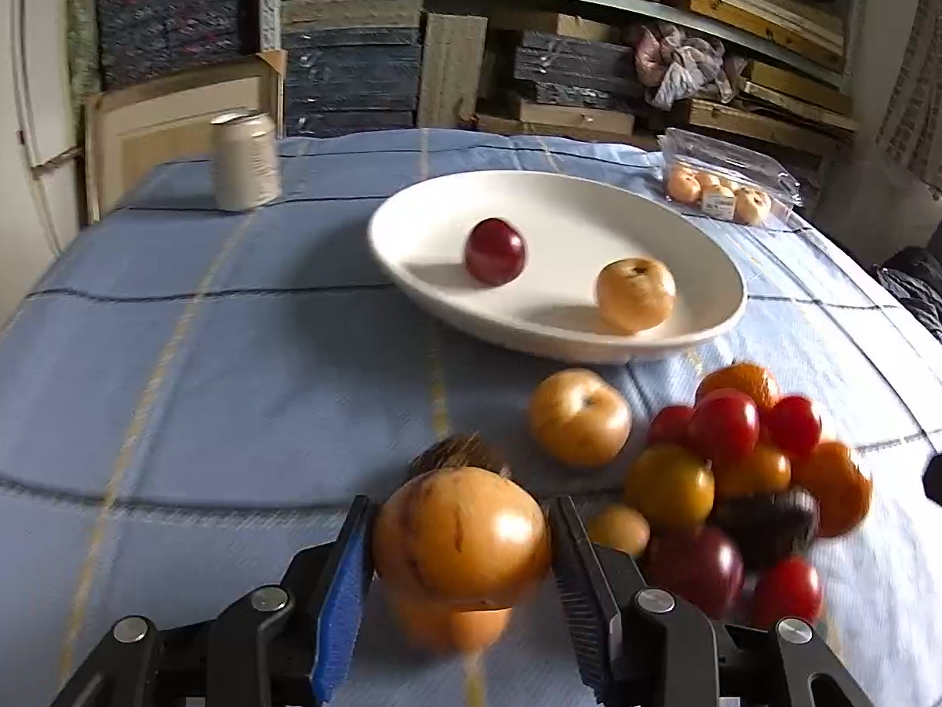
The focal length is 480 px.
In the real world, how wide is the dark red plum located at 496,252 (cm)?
I'd put it at 3.8 cm.
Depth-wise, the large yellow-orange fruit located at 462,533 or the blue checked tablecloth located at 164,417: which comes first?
The large yellow-orange fruit, it seems.
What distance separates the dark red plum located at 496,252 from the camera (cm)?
Roughly 28.2 cm from the viewpoint.
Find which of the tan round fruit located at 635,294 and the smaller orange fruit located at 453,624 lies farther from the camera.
The tan round fruit, by depth.
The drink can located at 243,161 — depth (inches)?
The camera is 14.2 in from the drink can located at 243,161.
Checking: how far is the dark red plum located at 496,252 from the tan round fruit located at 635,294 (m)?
Estimated: 0.086 m.
